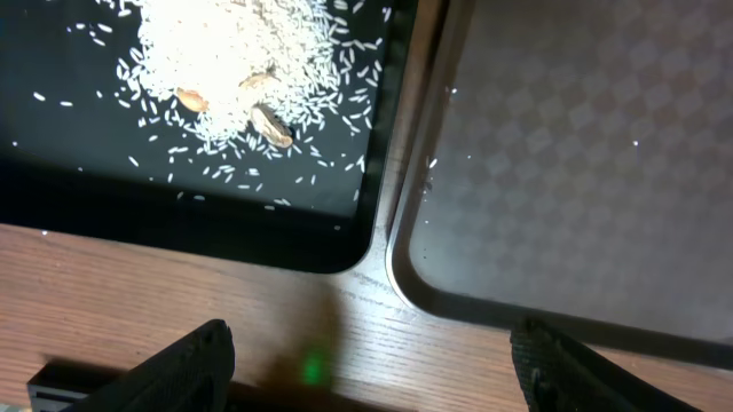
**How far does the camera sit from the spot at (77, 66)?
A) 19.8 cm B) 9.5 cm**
A) 19.8 cm

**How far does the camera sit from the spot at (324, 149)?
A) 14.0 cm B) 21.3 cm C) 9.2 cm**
B) 21.3 cm

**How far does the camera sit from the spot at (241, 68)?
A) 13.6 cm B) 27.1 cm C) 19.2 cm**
C) 19.2 cm

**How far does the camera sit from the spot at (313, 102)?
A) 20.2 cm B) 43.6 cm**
A) 20.2 cm

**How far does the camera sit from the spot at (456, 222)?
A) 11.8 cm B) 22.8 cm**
B) 22.8 cm

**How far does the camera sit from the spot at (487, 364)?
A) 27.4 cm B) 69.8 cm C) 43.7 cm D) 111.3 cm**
A) 27.4 cm

